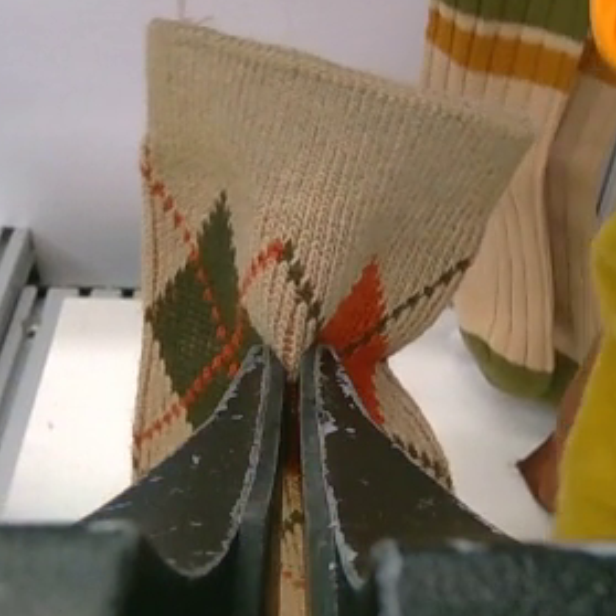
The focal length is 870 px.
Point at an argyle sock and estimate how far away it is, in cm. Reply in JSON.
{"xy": [314, 215], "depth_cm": 13.1}
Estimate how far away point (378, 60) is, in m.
0.538
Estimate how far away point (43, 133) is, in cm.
56.9
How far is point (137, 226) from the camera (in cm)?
61.6
